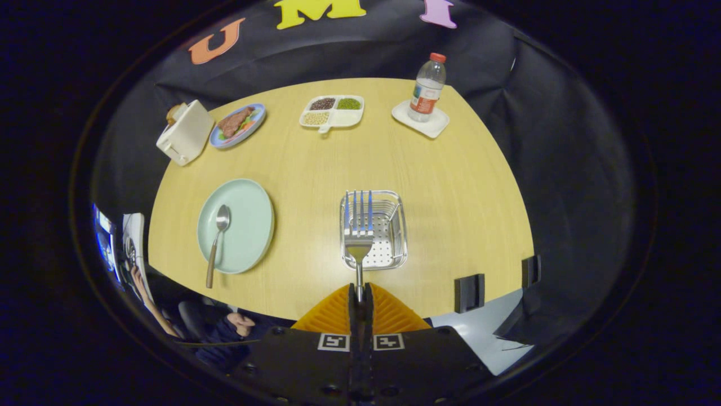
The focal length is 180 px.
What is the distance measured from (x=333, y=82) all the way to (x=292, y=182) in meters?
0.519

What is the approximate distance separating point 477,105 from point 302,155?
0.905 meters

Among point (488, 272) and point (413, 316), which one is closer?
point (413, 316)

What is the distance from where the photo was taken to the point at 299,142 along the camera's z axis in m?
0.380

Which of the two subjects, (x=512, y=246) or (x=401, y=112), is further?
(x=401, y=112)

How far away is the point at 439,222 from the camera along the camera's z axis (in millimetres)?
305

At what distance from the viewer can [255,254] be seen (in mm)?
270

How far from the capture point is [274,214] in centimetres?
30.9

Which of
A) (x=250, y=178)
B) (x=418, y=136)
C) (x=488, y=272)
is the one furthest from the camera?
(x=418, y=136)

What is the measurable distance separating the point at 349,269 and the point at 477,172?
359 mm

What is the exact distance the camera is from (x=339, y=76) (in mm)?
582

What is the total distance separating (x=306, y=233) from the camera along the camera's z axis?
296 millimetres

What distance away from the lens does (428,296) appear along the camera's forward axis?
0.253 meters

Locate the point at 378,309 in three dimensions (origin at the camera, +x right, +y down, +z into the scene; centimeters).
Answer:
(0.8, 7.5, 9.9)

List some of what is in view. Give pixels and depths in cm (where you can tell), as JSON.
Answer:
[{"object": "water bottle", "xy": [427, 88]}, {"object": "spoon", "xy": [217, 239], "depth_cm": 27.8}, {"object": "metal fork", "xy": [359, 230]}, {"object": "round wooden table", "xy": [316, 164], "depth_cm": 35.3}, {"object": "pale green plate", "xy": [248, 235], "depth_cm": 28.6}, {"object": "white toaster", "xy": [185, 133]}]

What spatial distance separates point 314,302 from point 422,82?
534 mm

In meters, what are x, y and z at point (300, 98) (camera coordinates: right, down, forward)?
(-0.215, -0.410, 0.468)

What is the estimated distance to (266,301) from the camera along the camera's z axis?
0.797 feet
